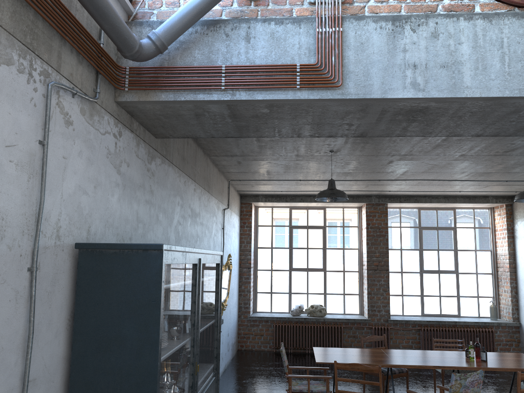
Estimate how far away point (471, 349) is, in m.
6.284
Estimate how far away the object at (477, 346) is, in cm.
634.3
